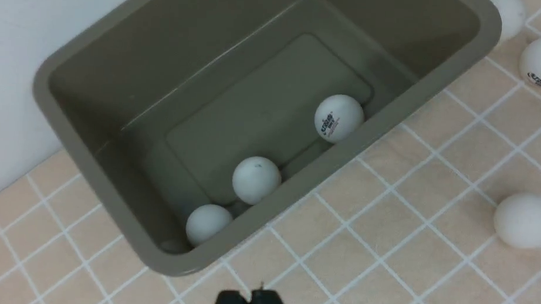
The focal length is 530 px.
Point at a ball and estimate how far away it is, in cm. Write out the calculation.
Position in the image: (525, 219)
Endpoints: (526, 193), (526, 248)
Span in the image = 248 - 193 = 55 px
Actual span ≈ 3.8 cm
Distance from the camera = focal length × actual span / span in the image = 530 × 3.8 / 55 = 36.6 cm
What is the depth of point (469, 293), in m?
0.386
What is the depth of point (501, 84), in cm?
44.5
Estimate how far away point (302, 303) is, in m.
0.406
